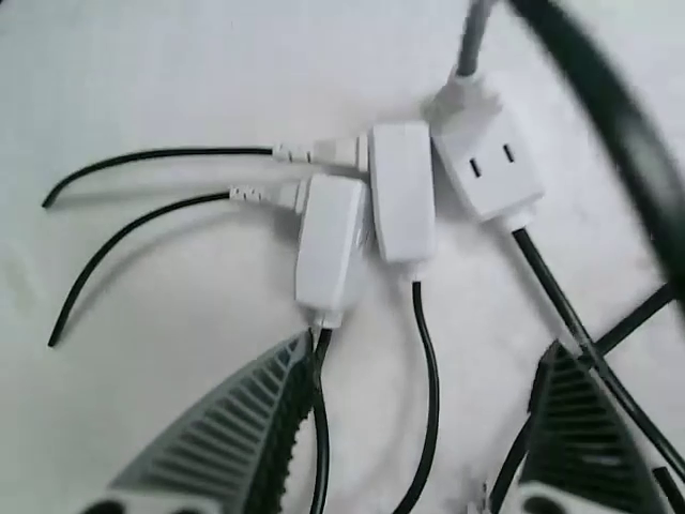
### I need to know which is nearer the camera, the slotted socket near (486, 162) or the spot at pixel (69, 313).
slotted socket near (486, 162)

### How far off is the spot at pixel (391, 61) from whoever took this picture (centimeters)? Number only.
19.1

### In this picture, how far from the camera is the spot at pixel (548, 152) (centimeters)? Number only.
18.0

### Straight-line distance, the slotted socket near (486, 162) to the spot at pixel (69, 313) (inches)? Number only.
7.7

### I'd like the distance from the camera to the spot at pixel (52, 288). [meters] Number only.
0.229

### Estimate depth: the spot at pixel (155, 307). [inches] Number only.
8.6

